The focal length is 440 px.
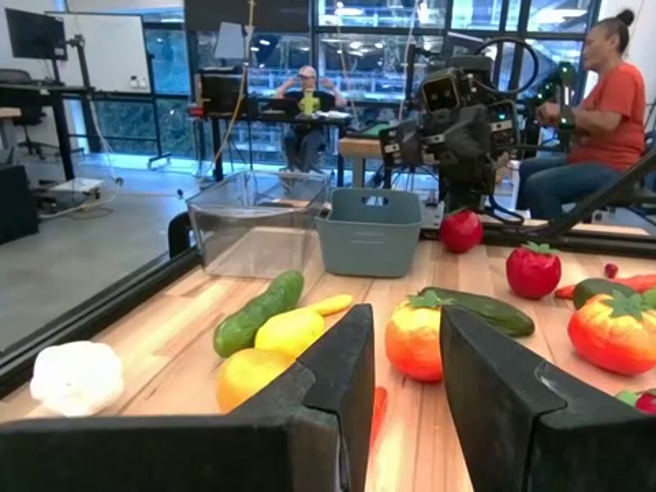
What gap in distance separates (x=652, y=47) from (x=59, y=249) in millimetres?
5362

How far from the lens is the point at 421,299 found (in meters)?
0.394

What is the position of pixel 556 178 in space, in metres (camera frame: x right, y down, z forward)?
(1.132, -0.335, 2.096)

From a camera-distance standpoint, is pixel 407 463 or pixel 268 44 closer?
pixel 407 463

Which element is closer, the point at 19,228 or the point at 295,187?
the point at 295,187

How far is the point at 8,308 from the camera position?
230.5 centimetres

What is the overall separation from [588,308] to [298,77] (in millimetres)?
4052

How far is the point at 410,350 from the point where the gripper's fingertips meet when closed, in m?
0.266

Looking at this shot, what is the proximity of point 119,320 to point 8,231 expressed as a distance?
3317 mm

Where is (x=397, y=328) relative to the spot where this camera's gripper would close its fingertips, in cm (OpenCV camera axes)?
(3.9, 5.0, 26.3)

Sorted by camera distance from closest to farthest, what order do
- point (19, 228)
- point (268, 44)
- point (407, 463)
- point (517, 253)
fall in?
point (407, 463) → point (517, 253) → point (19, 228) → point (268, 44)

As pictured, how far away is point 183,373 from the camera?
39.8 cm

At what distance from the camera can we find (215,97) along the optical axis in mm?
3758

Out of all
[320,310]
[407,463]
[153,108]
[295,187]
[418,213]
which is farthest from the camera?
[153,108]

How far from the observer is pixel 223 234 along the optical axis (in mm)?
579

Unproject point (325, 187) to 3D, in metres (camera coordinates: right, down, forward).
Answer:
(-0.002, -0.088, 0.679)

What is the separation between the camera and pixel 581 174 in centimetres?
204.6

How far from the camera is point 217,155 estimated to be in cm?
441.6

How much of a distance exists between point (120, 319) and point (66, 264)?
272.0 centimetres

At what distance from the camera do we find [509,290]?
55.8cm

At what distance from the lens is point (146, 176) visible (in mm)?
4938

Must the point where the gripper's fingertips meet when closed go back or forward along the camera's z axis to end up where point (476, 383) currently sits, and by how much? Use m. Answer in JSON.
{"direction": "back", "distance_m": 0.031}

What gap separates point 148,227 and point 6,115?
112.6cm

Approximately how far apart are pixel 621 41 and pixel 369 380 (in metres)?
2.579

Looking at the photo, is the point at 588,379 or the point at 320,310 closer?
the point at 588,379

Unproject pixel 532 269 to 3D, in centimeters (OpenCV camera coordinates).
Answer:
(24.7, 2.9, 51.5)

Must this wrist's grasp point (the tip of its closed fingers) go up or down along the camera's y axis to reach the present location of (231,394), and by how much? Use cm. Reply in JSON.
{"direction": "down", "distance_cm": 8.0}
